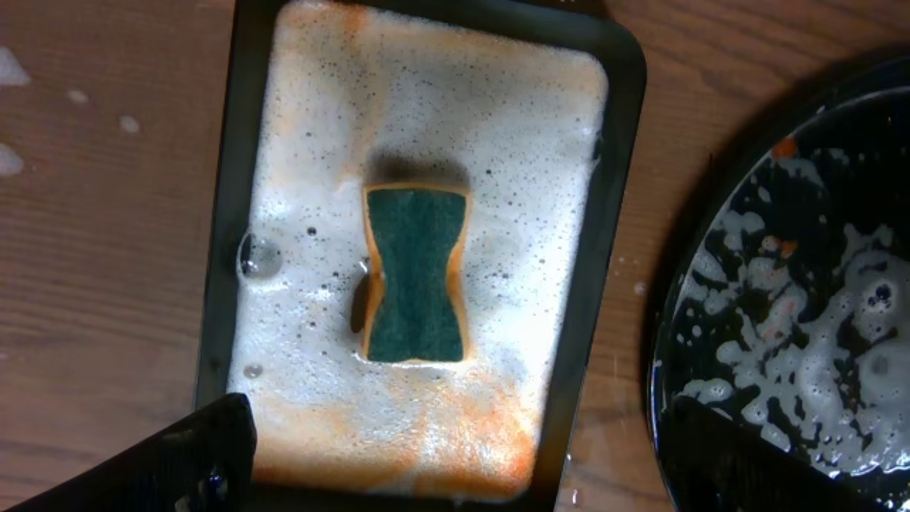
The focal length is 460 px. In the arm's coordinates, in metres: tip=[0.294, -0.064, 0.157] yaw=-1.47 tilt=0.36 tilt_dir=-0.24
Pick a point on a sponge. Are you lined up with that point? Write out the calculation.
Sponge: at (414, 273)
Where the gripper would land: (422, 294)
Error right in the picture ≈ -0.004 m
Error up in the picture ≈ 0.010 m
Picture right, in the arm's axes = (cos(yaw), sin(yaw)) = (cos(-1.47), sin(-1.47)) = (0.101, -0.995)
Picture up, in the arm's axes = (-sin(yaw), cos(yaw)) = (0.995, 0.101)
Move = error right × picture right + error up × picture up = -0.004 × (0.101, -0.995) + 0.010 × (0.995, 0.101) = (0.010, 0.005) m
Target = tip + move = (0.294, -0.064) + (0.010, 0.005) = (0.304, -0.059) m
Length of the move = √(0.010² + 0.005²) = 0.011 m
Lined up (within 0.02 m)? 0.011 < 0.02, so yes
